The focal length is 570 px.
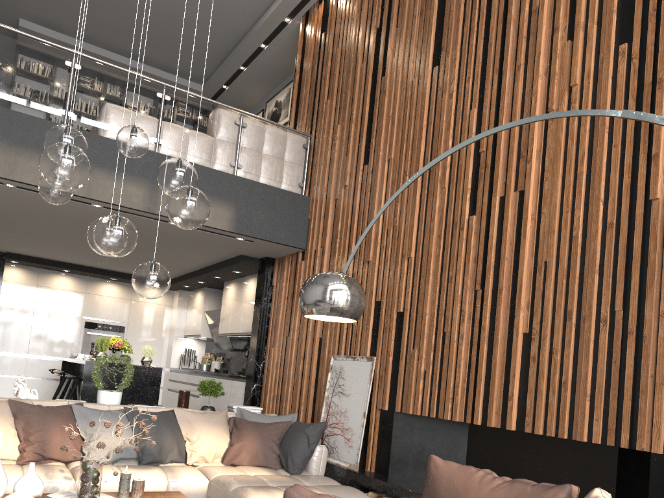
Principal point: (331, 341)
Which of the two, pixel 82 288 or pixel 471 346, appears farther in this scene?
pixel 82 288

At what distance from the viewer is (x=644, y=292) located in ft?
10.0

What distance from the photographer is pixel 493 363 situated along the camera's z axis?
3836 mm

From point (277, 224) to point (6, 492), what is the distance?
3.70m

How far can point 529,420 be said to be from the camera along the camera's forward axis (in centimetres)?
356

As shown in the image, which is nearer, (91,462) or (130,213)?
(91,462)

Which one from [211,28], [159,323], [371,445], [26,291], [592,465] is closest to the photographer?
[592,465]

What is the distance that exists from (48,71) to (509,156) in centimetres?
412

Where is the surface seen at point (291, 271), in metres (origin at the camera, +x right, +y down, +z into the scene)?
(-0.47, -0.82, 6.65)

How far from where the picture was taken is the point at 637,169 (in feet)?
10.4

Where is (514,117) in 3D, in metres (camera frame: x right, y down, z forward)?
(1.27, -1.56, 3.95)

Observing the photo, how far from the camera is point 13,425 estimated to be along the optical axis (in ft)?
14.0

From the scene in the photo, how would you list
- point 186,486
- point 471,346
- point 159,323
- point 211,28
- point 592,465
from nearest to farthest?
point 592,465 < point 471,346 < point 186,486 < point 211,28 < point 159,323

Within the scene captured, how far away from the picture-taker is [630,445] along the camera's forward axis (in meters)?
3.01

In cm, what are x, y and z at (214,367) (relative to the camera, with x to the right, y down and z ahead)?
(-196, 43, 944)

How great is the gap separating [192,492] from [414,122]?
363 cm

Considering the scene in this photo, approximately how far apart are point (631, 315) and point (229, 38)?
24.0 feet

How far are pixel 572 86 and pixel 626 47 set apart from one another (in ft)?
1.15

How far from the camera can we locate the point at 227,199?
5909 millimetres

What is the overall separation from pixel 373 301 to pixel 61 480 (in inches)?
114

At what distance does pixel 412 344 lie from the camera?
4626 millimetres

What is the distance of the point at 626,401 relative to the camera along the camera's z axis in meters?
3.04

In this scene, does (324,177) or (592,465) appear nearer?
(592,465)
